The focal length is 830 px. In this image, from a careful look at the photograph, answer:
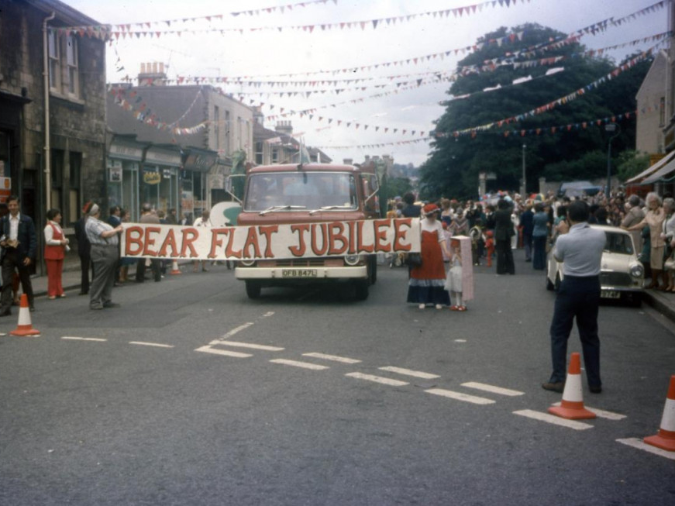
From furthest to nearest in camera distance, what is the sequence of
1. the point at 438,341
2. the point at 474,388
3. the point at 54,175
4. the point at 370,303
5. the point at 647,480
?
1. the point at 54,175
2. the point at 370,303
3. the point at 438,341
4. the point at 474,388
5. the point at 647,480

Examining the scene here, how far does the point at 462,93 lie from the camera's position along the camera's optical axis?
5683 centimetres

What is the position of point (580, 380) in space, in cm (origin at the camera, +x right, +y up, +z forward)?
(195, -102, 673)

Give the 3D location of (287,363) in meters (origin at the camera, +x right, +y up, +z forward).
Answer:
(-0.54, -1.19, 8.88)

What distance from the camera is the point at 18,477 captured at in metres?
5.07

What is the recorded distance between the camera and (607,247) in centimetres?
1542

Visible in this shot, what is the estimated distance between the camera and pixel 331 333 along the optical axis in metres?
11.1

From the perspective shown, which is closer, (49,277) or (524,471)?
(524,471)

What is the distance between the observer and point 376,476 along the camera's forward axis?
5139mm

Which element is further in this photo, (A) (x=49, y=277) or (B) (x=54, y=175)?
(B) (x=54, y=175)

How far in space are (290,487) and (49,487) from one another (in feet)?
4.70

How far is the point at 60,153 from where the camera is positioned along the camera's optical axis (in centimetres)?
2420

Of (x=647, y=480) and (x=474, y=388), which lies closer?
(x=647, y=480)

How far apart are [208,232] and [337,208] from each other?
242 cm

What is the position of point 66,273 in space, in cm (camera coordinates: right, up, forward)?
(-752, -58, 2287)

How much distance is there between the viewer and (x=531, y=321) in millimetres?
12591

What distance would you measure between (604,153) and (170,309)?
5022cm

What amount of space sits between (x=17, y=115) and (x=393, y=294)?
37.4ft

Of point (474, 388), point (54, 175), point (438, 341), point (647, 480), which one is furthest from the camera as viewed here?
point (54, 175)

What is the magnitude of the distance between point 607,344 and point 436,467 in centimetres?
605

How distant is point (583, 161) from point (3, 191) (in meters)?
45.2

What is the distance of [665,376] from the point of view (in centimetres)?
855

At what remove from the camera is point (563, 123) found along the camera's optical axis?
56.1m
